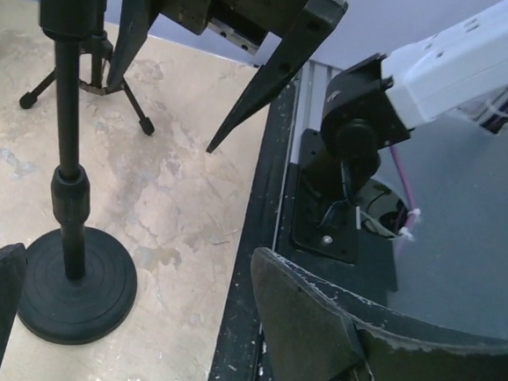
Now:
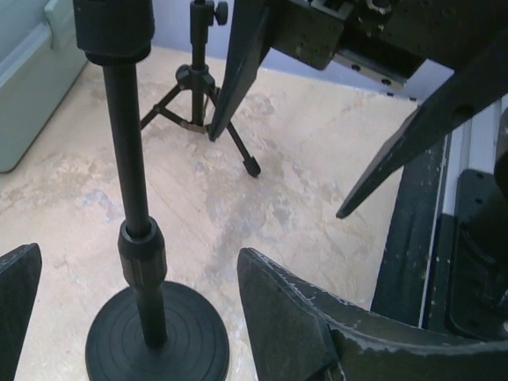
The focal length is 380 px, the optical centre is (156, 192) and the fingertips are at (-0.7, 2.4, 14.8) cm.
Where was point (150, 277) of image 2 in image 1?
[79, 214]
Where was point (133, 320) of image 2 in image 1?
[54, 261]
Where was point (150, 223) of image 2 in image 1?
[79, 168]
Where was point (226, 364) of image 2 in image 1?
[135, 288]
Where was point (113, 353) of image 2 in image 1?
[39, 289]
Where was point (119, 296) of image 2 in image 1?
[38, 241]
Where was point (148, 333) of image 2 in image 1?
[70, 268]
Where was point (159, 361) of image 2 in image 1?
[80, 290]
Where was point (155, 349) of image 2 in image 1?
[75, 281]
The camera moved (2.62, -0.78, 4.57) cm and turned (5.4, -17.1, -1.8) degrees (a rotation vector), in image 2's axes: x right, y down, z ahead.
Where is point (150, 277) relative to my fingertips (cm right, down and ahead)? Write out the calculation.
Match in image 1: (79, 214)
Lens distortion: small
Without the rotation = (79, 214) rotated by (-5.4, 17.1, 1.8) degrees = (192, 249)
Shift in x = 192 - 150 = 42 px
Pixels from centre = 192 - 156 = 36 px
Depth = (focal length * move right - pixels from centre * move ahead) / shift = (380 * 2.62 - 36 * 4.57) / 42 = (995.6 - 164.52) / 42 = 831.08 / 42 = 19.8 cm
Right of the camera = (x - centre x) * depth / focal length = (150 - 156) * 19.8 / 380 = -0.3 cm
Down from the camera = (y - centre y) * depth / focal length = (277 - 192) * 19.8 / 380 = 4.4 cm
From the fingertips = (right, down, depth) - fingertips = (-0.3, 4.4, 19.8) - (-0.7, 2.4, 14.8) = (0.4, 2.0, 5.0) cm
Is that point where the fingertips would close? no
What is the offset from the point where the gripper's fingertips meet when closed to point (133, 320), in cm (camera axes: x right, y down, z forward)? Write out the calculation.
Match in image 1: (54, 261)
Lens distortion: small
Without the rotation = (54, 261) rotated by (-5.4, 17.1, 1.8) degrees = (166, 294)
Shift in x = 166 - 133 = 33 px
Pixels from centre = 166 - 156 = 10 px
Depth = (focal length * move right - pixels from centre * move ahead) / shift = (380 * 2.62 - 10 * 4.57) / 33 = (995.6 - 45.7) / 33 = 949.9 / 33 = 28.8 cm
Right of the camera = (x - centre x) * depth / focal length = (133 - 156) * 28.8 / 380 = -1.7 cm
Down from the camera = (y - centre y) * depth / focal length = (320 - 192) * 28.8 / 380 = 9.7 cm
From the fingertips = (right, down, depth) - fingertips = (-1.7, 9.7, 28.8) - (-0.7, 2.4, 14.8) = (-1.0, 7.3, 14.0) cm
Is that point where the fingertips would close? no
